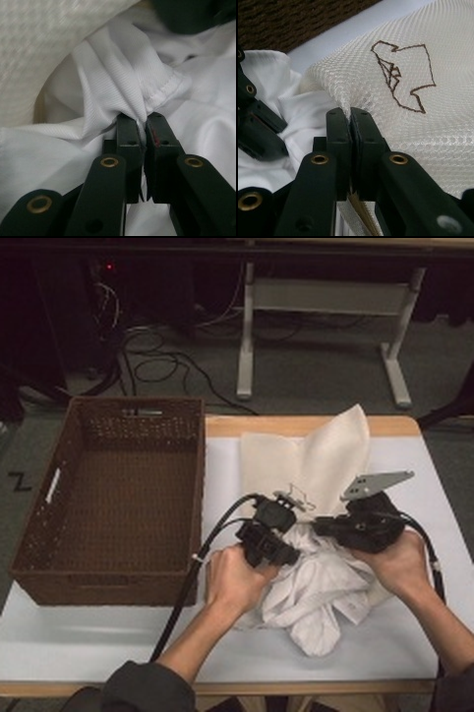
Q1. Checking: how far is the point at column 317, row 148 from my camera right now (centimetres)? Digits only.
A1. 9.0

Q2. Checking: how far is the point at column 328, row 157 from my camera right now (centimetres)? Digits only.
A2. 7.2

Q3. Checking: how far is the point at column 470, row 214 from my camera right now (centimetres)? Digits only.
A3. 6.1

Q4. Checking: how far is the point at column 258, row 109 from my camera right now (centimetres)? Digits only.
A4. 13.8

